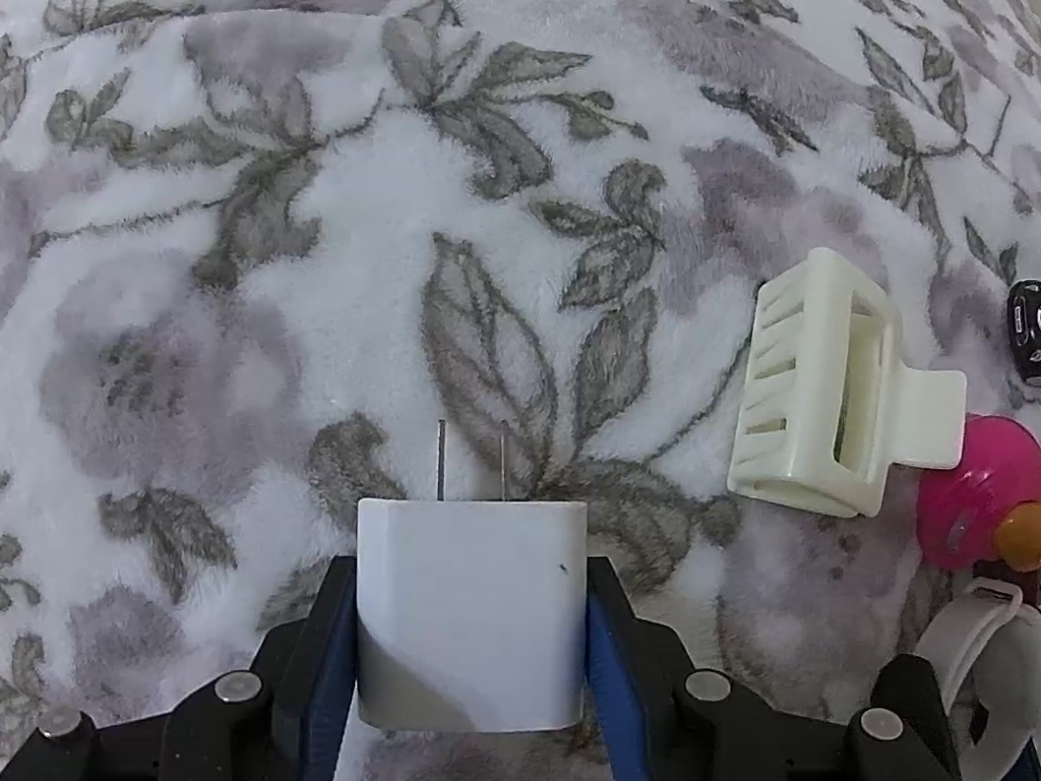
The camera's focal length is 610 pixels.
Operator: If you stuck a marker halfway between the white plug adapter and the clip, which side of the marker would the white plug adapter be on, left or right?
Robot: Left.
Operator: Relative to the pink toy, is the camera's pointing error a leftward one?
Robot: Yes.
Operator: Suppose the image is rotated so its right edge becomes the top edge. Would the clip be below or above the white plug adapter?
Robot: Above.
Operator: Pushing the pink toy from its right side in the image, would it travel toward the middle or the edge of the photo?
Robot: The middle.
